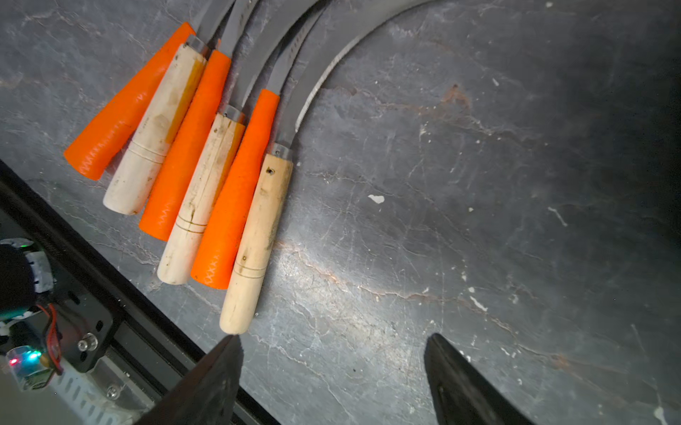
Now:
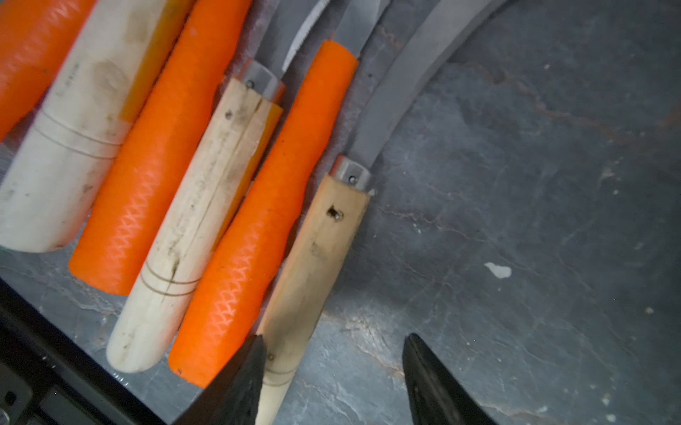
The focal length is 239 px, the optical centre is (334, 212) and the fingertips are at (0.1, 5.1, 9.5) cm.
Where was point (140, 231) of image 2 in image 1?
[175, 200]
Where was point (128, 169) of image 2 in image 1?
[169, 167]
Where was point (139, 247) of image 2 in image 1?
[174, 209]
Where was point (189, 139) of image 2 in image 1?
[198, 147]
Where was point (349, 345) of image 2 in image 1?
[298, 262]
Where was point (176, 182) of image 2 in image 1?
[192, 169]
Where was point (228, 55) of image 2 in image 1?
[216, 104]
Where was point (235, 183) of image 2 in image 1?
[221, 165]
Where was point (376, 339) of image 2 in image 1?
[314, 255]
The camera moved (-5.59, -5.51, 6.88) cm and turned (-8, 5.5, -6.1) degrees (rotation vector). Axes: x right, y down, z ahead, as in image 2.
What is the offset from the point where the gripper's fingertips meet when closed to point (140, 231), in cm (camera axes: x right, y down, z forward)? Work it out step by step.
Match in image 1: (175, 200)
Lens distortion: small
Corrected for the turn = (175, 200) rotated by (8, -5.5, 6.1) degrees = (140, 144)
Disparity in y = 144 - 231 = -87 px
Pixels from centre = 144 - 212 = -68 px
Depth = (focal length · move down - pixels from centre · move ahead) / disparity = (239 · (-5.51) - (-68) · 6.88) / (-87) = (-1316.89 - (-467.84)) / (-87) = -849.05 / (-87) = 9.8 cm
Right of the camera = (x - centre x) · depth / focal length = (140 - 334) · 9.8 / 239 = -8.0 cm
Down from the camera = (y - centre y) · depth / focal length = (231 - 212) · 9.8 / 239 = 0.8 cm
Offset = (right, down, depth) - fingertips = (-8.0, 0.8, 9.8) - (0.1, 5.1, 9.5) = (-8.1, -4.3, 0.3) cm
Would the fingertips close on that exact spot? no
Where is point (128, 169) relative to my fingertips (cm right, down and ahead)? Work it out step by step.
Match in image 1: (169, 167)
Lens distortion: small
Corrected for the turn = (169, 167) rotated by (8, -5.5, 6.1) degrees = (132, 105)
Disparity in y = 105 - 169 = -64 px
Pixels from centre = 105 - 212 = -107 px
Depth = (focal length · move down - pixels from centre · move ahead) / disparity = (239 · (-5.51) - (-107) · 6.88) / (-64) = (-1316.89 - (-736.16)) / (-64) = -580.73 / (-64) = 9.1 cm
Right of the camera = (x - centre x) · depth / focal length = (128 - 334) · 9.1 / 239 = -7.8 cm
Down from the camera = (y - centre y) · depth / focal length = (169 - 212) · 9.1 / 239 = -1.6 cm
Offset = (right, down, depth) - fingertips = (-7.8, -1.6, 9.1) - (0.1, 5.1, 9.5) = (-7.9, -6.7, -0.4) cm
Would the fingertips close on that exact spot? no
